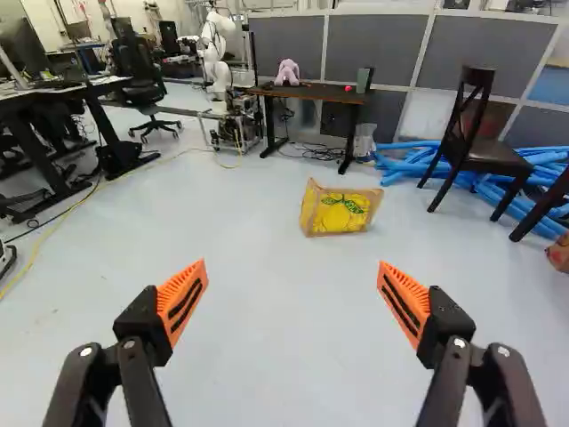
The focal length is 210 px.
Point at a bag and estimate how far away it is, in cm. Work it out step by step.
Location: (340, 210)
Edge pixels: (301, 206), (373, 217)
Apparent span = √((373 - 301)² + (217 - 206)²) = 73 px
Real span ≈ 46.4 cm
Distance from the camera = focal length · real span / apparent span = 210 · 46.4 / 73 = 133.5 cm
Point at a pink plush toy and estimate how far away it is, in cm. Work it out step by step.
Location: (288, 72)
Edge pixels: (287, 59), (287, 84)
Apparent span = 84 - 59 = 25 px
Real span ≈ 22.0 cm
Distance from the camera = focal length · real span / apparent span = 210 · 22.0 / 25 = 184.8 cm
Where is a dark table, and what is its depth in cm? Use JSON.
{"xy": [311, 92], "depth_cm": 178.7}
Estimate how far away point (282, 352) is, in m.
0.875
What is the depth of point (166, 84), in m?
5.506
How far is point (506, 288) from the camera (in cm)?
109.0
